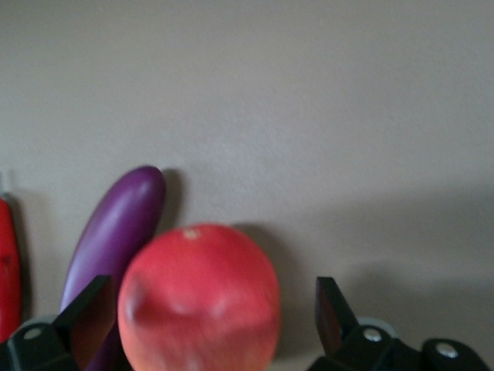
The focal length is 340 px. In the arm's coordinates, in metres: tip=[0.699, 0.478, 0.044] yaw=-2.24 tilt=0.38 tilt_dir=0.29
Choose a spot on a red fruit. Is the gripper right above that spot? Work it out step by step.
Red fruit: at (199, 297)
Spot straight below the gripper: (218, 284)
Error right in the picture ~ 0.001 m
Error up in the picture ~ 0.001 m
Picture right, in the arm's axes = (cos(yaw), sin(yaw)) = (cos(-2.24), sin(-2.24)) = (-0.620, -0.784)
Picture up, in the arm's axes = (-sin(yaw), cos(yaw)) = (0.784, -0.620)
Move = error right * picture right + error up * picture up = 0.001 * (-0.620, -0.784) + 0.001 * (0.784, -0.620) = (0.000, -0.001) m
New position = tip + move = (0.699, 0.478) + (0.000, -0.001) = (0.699, 0.477) m
Distance to move = sqrt(0.000**2 + (-0.001)**2) = 0.001 m
Lined up (within 0.02 m)? 0.001 < 0.02, so yes
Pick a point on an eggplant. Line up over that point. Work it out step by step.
Eggplant: at (123, 222)
Spot straight below the gripper: (218, 284)
Error right in the picture ~ -0.060 m
Error up in the picture ~ 0.028 m
Picture right, in the arm's axes = (cos(yaw), sin(yaw)) = (cos(-2.24), sin(-2.24)) = (-0.620, -0.784)
Picture up, in the arm's axes = (-sin(yaw), cos(yaw)) = (0.784, -0.620)
Move = error right * picture right + error up * picture up = -0.060 * (-0.620, -0.784) + 0.028 * (0.784, -0.620) = (0.059, 0.030) m
New position = tip + move = (0.699, 0.478) + (0.059, 0.030) = (0.758, 0.508) m
Distance to move = sqrt(0.059**2 + 0.030**2) = 0.066 m
Lined up before moving (within 0.02 m)? 0.066 >= 0.02, so no
